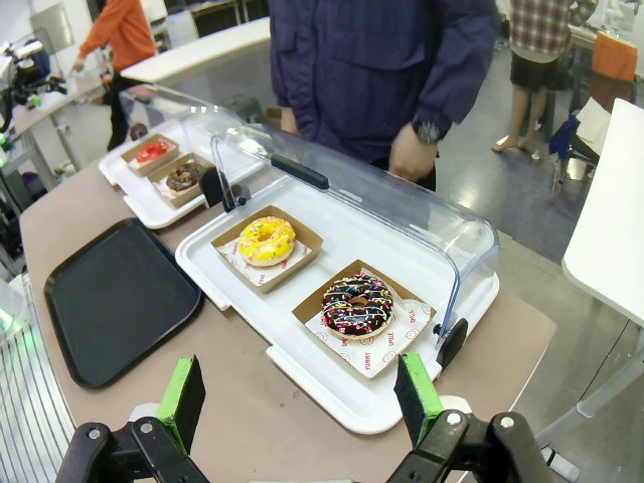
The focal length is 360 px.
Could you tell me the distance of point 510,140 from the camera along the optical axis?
233.5 centimetres

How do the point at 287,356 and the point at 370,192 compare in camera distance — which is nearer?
the point at 370,192

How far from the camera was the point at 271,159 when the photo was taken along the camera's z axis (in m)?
0.427

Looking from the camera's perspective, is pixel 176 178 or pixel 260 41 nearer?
pixel 176 178

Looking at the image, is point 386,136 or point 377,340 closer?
point 377,340

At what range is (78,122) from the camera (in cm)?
205.0

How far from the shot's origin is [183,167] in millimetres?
767

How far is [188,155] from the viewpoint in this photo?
0.824 meters

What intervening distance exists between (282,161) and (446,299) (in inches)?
11.40

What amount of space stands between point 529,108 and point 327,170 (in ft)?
7.839

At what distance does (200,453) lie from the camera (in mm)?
374

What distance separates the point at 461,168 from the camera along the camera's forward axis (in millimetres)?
2278

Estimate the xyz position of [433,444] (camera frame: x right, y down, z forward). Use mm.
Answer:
(27, 48, 78)

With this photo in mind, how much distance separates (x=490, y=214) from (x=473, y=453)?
2.078 meters

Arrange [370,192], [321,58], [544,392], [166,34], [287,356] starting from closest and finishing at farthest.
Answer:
[370,192], [287,356], [321,58], [544,392], [166,34]

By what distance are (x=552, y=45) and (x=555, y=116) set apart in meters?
1.034

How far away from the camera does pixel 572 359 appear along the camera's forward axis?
3.970 feet

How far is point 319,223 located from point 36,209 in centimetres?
83.4

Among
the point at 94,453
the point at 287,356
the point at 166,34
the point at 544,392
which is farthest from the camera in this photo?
the point at 166,34

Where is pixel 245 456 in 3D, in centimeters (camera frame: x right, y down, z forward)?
(-9.0, 24.2, 37.1)

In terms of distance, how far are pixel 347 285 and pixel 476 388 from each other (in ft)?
0.709

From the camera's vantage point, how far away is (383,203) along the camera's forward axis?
37.2 cm

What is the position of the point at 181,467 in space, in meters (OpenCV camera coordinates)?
(-0.033, 0.051, 0.069)
